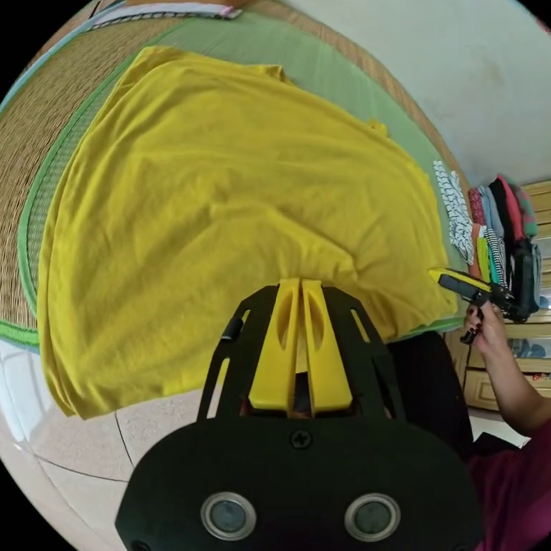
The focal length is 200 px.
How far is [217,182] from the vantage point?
0.176 meters

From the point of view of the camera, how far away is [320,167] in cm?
24.3

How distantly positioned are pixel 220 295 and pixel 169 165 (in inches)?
5.00

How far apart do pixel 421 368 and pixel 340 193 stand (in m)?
0.392

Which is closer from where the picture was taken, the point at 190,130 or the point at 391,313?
the point at 190,130

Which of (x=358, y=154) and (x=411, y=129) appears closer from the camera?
(x=358, y=154)

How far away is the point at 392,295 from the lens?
274mm

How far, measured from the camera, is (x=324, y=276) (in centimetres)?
21.8

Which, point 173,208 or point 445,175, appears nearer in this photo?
point 173,208

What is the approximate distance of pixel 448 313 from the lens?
0.403 m

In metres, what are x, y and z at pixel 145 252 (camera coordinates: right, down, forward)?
(-0.105, -0.019, 0.143)

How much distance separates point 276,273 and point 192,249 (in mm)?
81

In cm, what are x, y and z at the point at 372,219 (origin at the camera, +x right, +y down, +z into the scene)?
(14.9, -9.0, 28.2)

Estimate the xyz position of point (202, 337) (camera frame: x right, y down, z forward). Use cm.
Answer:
(-6.2, 5.1, 15.8)

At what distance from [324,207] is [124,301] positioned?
0.230 m

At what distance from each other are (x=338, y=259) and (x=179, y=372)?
0.205m

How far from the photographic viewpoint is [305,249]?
212mm

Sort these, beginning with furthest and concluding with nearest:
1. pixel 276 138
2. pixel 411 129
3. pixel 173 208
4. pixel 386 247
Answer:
pixel 411 129
pixel 386 247
pixel 276 138
pixel 173 208

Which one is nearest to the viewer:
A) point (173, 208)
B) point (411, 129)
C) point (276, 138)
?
point (173, 208)

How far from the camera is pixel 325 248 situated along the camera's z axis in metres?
0.225

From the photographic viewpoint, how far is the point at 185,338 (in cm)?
15.2

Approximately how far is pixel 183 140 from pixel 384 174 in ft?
1.154

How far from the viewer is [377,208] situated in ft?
0.971
